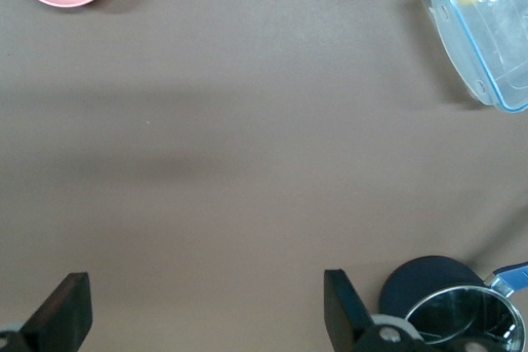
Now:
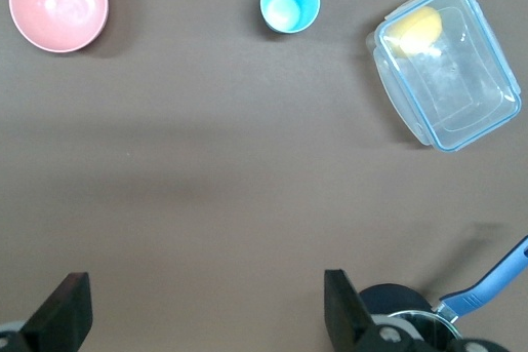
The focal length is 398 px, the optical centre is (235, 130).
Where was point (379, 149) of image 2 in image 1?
[428, 110]
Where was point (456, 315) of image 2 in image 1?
[512, 289]
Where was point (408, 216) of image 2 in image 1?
[458, 183]
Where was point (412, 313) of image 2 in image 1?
[465, 289]
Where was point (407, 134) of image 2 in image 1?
[460, 94]
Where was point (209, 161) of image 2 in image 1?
[238, 128]
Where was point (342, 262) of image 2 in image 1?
[384, 234]
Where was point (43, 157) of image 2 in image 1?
[54, 128]
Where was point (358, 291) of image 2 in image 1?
[400, 265]
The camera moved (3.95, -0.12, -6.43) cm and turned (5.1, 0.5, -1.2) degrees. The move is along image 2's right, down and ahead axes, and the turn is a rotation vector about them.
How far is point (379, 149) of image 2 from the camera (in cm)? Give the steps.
In image 1: (428, 110)
Lens distortion: small
With the camera's turn undone = (428, 110) rotated by (-5.1, -0.5, 1.2) degrees = (424, 149)
Disparity in x = 424 - 379 = 45 px
Pixels from centre = 424 - 235 = 189 px
Depth = (focal length * move right - pixels from centre * move ahead) / disparity = (398 * 3.95 - 189 * (-6.43)) / 45 = (1572.1 - (-1215.27)) / 45 = 2787.37 / 45 = 61.9 cm
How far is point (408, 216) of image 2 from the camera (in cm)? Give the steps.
In image 1: (458, 183)
Lens distortion: small
With the camera's turn undone = (458, 183) rotated by (-5.1, -0.5, 1.2) degrees = (456, 224)
Disparity in x = 456 - 408 = 48 px
Pixels from centre = 456 - 235 = 221 px
Depth = (focal length * move right - pixels from centre * move ahead) / disparity = (398 * 3.95 - 221 * (-6.43)) / 48 = (1572.1 - (-1421.03)) / 48 = 2993.13 / 48 = 62.4 cm
